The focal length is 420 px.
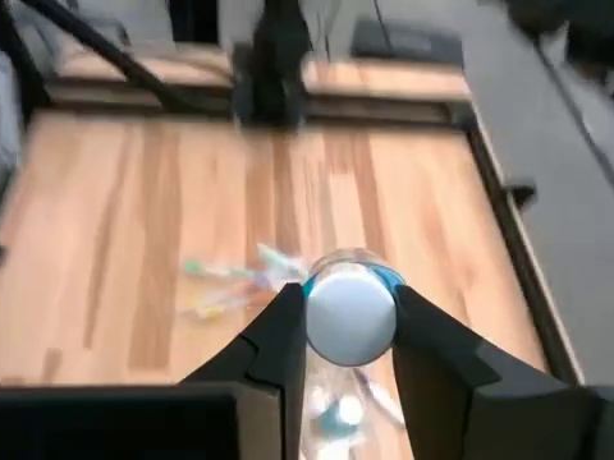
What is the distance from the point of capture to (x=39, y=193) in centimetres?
57.6

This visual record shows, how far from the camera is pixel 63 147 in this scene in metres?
0.62

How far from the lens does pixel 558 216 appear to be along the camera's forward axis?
1.93 m

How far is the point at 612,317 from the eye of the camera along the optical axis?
1.69 m

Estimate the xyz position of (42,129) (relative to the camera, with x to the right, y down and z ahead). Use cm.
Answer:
(-40.4, -15.4, 63.4)

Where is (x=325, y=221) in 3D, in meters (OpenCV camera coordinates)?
(0.028, -0.012, 0.622)

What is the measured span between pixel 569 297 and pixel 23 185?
6.227ft

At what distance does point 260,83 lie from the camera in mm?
664

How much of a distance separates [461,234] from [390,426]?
31.2cm

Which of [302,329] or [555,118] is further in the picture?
[555,118]

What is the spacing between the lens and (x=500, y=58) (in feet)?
8.36

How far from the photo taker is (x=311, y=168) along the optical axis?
2.210ft

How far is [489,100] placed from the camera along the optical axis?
7.589 ft

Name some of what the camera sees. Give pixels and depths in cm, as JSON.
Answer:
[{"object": "blue-teal toothpaste tube", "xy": [349, 311], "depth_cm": 9.5}]

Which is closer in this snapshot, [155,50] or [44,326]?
[44,326]

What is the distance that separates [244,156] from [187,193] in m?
0.11

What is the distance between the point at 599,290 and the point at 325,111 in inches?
64.92

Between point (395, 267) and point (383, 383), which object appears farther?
point (395, 267)
